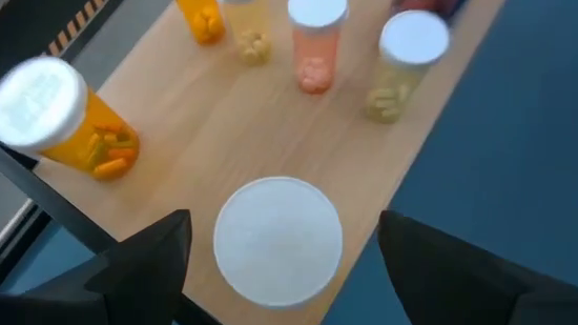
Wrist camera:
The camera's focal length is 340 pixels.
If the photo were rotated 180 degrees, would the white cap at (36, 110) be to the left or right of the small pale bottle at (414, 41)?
right
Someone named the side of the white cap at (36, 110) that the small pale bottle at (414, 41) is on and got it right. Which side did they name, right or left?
right
